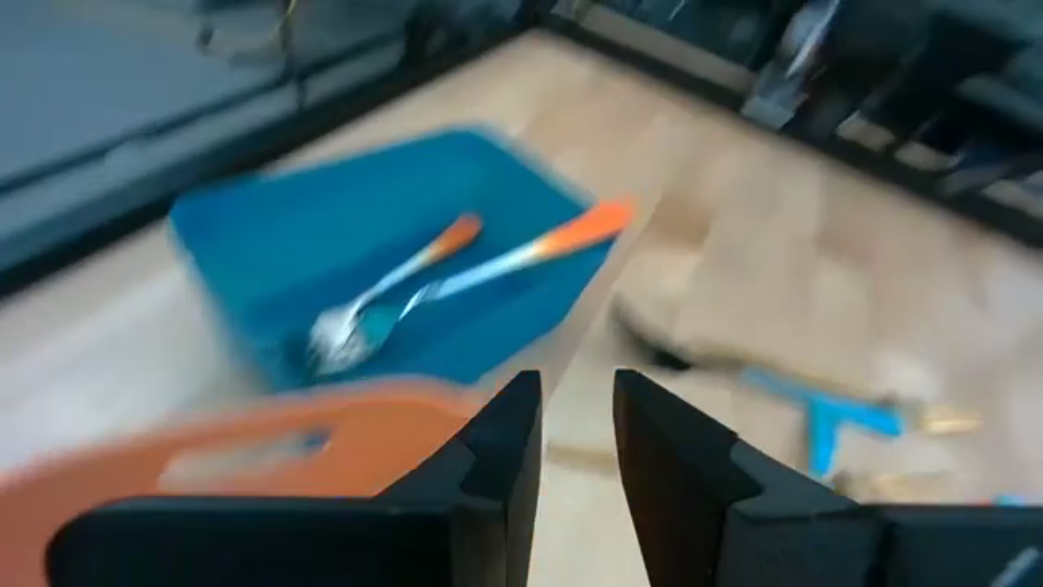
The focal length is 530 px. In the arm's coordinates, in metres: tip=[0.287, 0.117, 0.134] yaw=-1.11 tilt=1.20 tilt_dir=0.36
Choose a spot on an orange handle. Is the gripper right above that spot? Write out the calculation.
Orange handle: pixel (453, 238)
Where the gripper would land: below the picture
Offset right in the picture ≈ -0.028 m
Offset up in the picture ≈ 0.211 m
Picture right, in the arm's axes = (cos(yaw), sin(yaw)) = (cos(-1.11), sin(-1.11)) = (0.445, -0.896)
Picture up, in the arm's axes = (-sin(yaw), cos(yaw)) = (0.896, 0.445)
Move = offset right × picture right + offset up × picture up = -0.028 × (0.445, -0.896) + 0.211 × (0.896, 0.445) = (0.177, 0.119) m
New position = tip + move = (0.287, 0.117) + (0.177, 0.119) = (0.464, 0.236) m
Length of the move = √(0.177² + 0.119²) = 0.213 m
Lined up (within 0.02 m)? 0.213 ≥ 0.02, so no
